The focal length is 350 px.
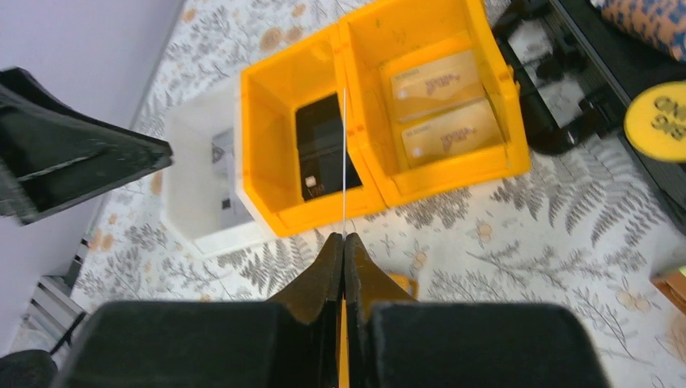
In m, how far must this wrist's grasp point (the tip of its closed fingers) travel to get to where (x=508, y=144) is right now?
0.177

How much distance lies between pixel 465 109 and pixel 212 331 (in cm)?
33.3

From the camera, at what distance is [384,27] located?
0.331 metres

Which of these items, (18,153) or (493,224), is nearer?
(18,153)

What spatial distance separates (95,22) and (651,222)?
0.804 m

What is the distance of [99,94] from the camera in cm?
62.4

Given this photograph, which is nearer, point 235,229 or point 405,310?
point 405,310

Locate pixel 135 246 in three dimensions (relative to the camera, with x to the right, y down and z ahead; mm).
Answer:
(-313, 72, 516)

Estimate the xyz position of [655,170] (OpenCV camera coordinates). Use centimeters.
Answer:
(20.4, -1.8, 22.8)

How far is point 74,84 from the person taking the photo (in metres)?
0.591

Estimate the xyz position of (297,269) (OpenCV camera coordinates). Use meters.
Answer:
(-0.053, 0.077, 0.377)

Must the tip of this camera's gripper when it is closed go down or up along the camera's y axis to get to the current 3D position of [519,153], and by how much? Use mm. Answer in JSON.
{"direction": "up", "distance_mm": 52}

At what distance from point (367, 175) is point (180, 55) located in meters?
0.470

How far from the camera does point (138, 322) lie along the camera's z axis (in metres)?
0.032

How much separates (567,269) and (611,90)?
132mm

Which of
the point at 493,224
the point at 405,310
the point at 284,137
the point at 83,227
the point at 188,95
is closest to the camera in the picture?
the point at 405,310

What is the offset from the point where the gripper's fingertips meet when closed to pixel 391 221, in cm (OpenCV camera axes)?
(4.5, 0.5, 19.1)

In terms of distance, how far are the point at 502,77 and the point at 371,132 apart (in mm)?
106

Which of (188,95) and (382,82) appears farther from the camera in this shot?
(188,95)

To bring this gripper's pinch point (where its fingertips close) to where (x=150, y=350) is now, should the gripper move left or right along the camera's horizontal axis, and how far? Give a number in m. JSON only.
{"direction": "left", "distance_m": 0.017}

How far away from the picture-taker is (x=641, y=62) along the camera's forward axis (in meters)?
0.232

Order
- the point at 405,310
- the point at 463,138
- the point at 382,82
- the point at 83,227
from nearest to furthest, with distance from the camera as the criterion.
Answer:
the point at 405,310, the point at 463,138, the point at 382,82, the point at 83,227

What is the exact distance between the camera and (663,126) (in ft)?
0.696

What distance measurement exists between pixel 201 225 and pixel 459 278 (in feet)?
0.969

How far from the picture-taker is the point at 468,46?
0.340 metres

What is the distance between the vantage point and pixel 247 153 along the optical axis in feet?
1.112

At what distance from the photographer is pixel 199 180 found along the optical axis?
0.435 meters
